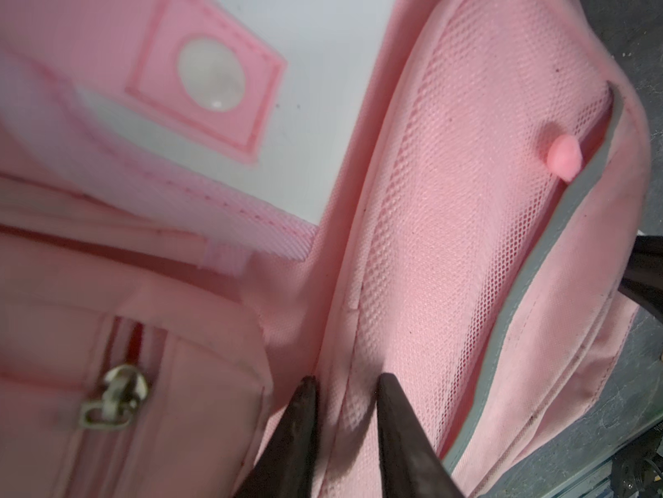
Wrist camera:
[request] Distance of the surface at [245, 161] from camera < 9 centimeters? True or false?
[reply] true
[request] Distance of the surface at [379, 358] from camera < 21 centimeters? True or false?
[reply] true
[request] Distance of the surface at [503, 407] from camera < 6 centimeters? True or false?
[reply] false
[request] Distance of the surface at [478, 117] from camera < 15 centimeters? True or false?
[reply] true
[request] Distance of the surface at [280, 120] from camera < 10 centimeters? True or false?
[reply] true
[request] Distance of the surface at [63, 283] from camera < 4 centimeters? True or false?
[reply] false
